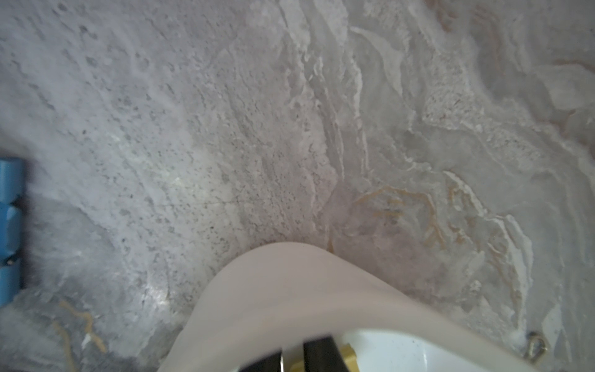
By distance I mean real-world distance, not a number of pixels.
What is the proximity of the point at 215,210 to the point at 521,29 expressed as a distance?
0.175 meters

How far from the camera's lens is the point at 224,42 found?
83mm

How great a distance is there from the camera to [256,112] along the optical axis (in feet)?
0.292

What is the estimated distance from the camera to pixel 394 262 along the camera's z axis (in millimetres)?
114

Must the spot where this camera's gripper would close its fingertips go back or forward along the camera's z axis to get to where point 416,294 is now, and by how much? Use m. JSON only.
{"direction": "forward", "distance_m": 0.026}

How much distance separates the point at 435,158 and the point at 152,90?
134 millimetres

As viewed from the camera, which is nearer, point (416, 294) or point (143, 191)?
point (143, 191)

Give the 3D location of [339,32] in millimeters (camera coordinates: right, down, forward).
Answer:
(21, -64, 90)

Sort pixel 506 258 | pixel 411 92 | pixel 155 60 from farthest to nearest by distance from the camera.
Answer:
pixel 506 258, pixel 411 92, pixel 155 60

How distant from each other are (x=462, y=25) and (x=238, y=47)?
0.352 feet

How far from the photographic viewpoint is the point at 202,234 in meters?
0.093

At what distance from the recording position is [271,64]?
8.7 cm

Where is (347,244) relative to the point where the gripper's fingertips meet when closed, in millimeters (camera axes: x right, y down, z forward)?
(28, -25, 12)

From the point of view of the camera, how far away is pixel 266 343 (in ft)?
0.224

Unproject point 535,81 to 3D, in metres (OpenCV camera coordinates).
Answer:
(0.133, -0.056, 0.114)

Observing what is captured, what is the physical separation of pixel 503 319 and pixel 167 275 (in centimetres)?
20.7

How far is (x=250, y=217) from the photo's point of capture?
9.5 cm

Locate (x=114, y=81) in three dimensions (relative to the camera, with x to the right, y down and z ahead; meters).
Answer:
(-0.066, -0.038, 0.078)

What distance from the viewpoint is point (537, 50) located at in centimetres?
11.1

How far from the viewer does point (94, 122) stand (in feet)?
0.257

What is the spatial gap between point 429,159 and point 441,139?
0.011m

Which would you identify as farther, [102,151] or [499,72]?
[499,72]

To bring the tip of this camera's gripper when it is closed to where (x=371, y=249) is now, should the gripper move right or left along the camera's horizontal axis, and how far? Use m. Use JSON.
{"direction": "right", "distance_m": 0.042}

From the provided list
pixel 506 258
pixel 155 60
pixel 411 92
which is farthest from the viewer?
pixel 506 258

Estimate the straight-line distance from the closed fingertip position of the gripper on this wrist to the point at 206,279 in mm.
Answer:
41

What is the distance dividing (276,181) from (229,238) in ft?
0.106

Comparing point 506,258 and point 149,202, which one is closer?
point 149,202
